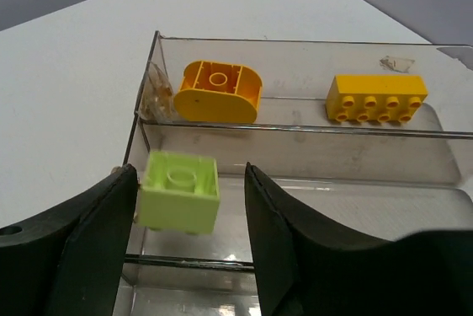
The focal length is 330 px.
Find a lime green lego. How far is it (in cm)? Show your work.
Position in the image: (180, 199)
Edge pixels: (140, 187), (219, 197)
Size in the image = sqrt((219 - 140)^2 + (197 - 187)^2) = 80 px
Actual size ≈ 3.2 cm
Distance from the camera = focal length * actual size / size in the image = 330 * 3.2 / 80 = 13.2 cm
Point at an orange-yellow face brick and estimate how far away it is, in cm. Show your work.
Position in the image: (361, 98)
Edge pixels: (376, 75), (376, 120)
Size in the image = 120 - 75 = 45 px
Actual size ≈ 3.5 cm
Distance from the camera = focal length * actual size / size in the image = 330 * 3.5 / 45 = 25.7 cm
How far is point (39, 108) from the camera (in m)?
0.290
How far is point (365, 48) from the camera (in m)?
0.233
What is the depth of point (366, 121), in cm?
26.6
